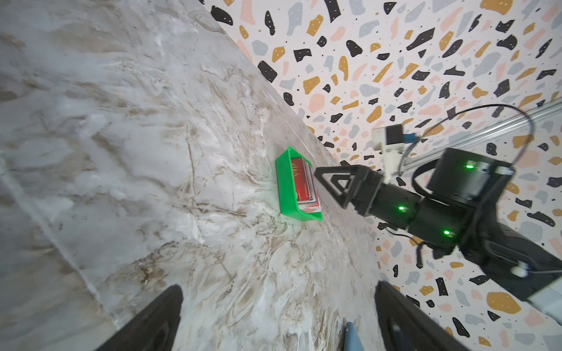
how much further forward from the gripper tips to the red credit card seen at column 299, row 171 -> 29.7 cm
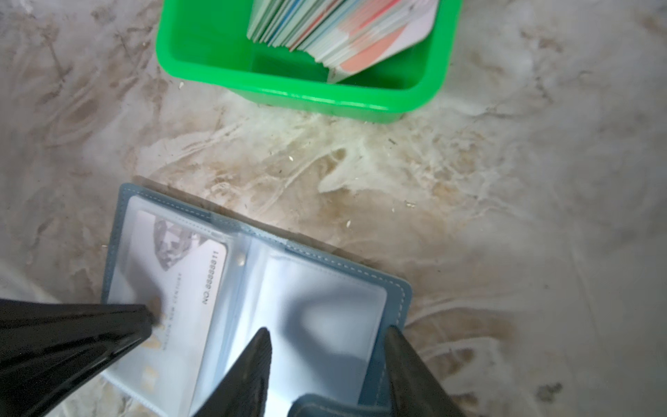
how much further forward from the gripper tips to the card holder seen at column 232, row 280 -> 2.7 cm
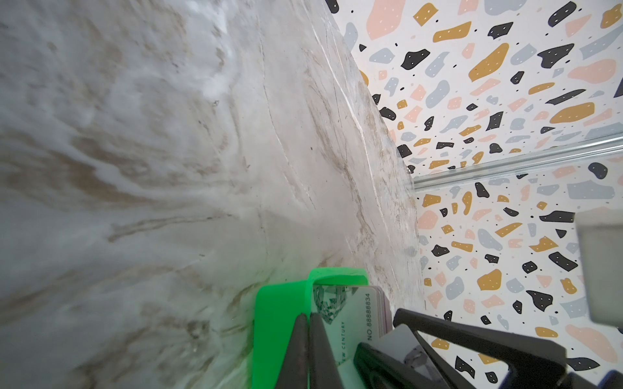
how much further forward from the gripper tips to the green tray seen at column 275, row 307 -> 1.8 cm
